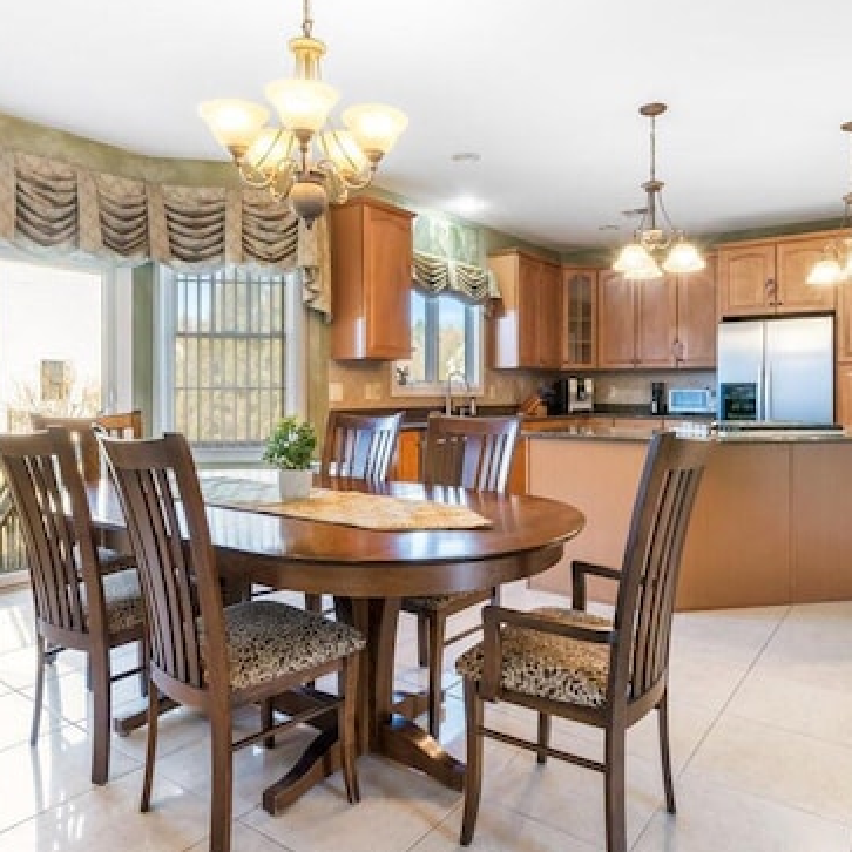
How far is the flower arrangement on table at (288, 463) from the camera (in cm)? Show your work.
Edges: (295, 417), (285, 500)
Actual size: about 29.1 cm
Size in pixels = sqrt((295 - 285)^2 + (500 - 417)^2) = 84 px
Focal length: about 690 px
Distance = focal length * actual size / size in pixels = 690 * 29.1 / 84 = 239.0 cm
